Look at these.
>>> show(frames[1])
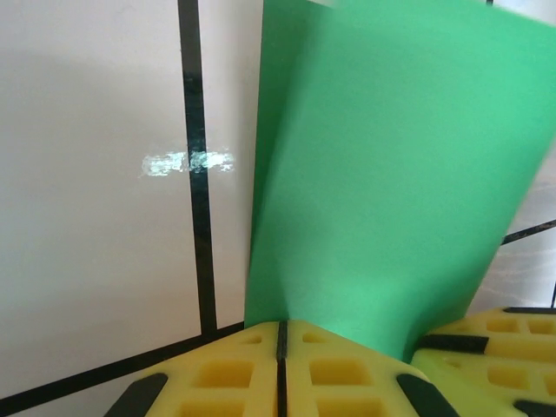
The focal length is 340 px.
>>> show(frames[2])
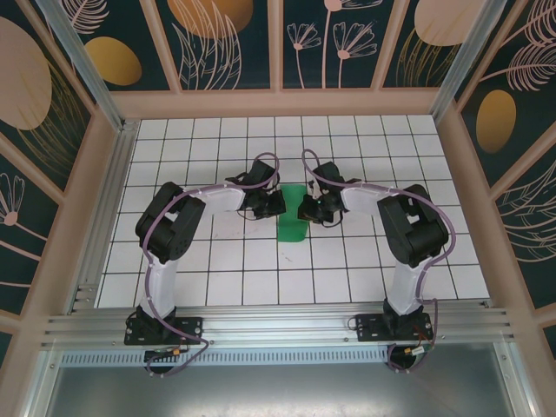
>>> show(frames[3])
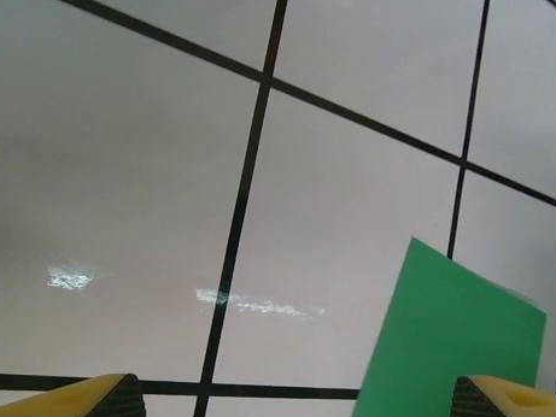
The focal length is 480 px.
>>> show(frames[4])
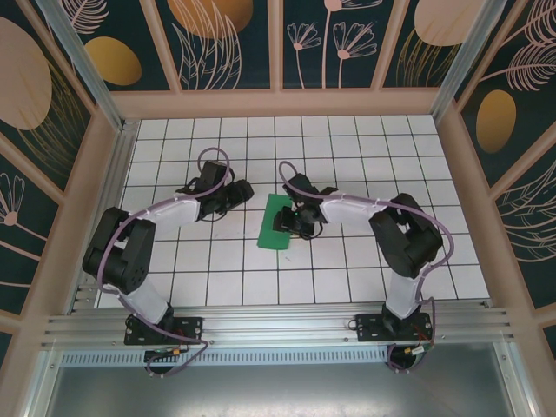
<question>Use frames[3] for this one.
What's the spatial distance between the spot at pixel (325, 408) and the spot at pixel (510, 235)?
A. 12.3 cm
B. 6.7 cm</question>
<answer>A. 12.3 cm</answer>
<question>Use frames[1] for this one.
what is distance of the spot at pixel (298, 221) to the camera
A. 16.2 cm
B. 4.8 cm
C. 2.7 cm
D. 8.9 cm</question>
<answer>D. 8.9 cm</answer>
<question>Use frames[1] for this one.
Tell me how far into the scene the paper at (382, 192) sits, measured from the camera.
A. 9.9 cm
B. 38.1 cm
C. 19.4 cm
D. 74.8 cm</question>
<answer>A. 9.9 cm</answer>
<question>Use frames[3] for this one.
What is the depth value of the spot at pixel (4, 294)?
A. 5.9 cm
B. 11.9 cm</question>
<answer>B. 11.9 cm</answer>
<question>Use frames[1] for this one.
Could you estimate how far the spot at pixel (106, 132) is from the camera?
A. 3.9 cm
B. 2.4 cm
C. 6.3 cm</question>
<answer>C. 6.3 cm</answer>
